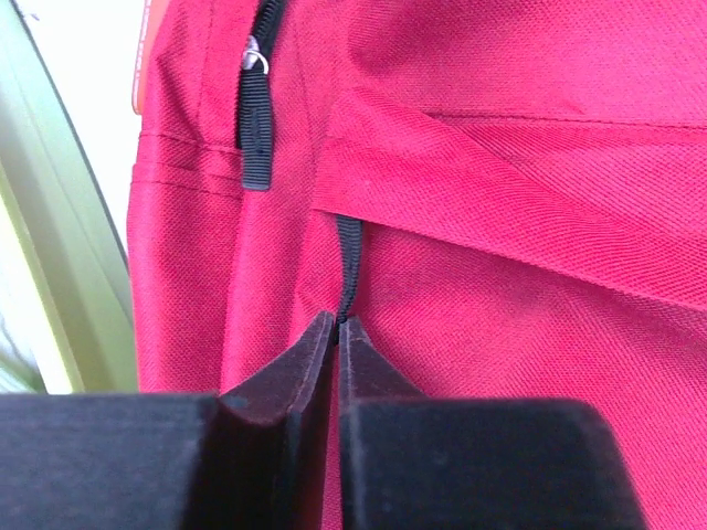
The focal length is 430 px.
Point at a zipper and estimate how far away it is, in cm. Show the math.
Location: (254, 115)
Opposite edges: (239, 93), (271, 95)
Span in the image = √((271 − 239)² + (95 − 93)²) = 32 px
Physical span ≈ 1.1 cm
Depth = focal length × physical span / span in the image = 430 × 1.1 / 32 = 14.8 cm
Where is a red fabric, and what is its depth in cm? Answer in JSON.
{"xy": [514, 144], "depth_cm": 13.3}
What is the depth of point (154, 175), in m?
0.144
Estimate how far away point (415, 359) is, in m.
0.138
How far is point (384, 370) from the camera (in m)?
0.095
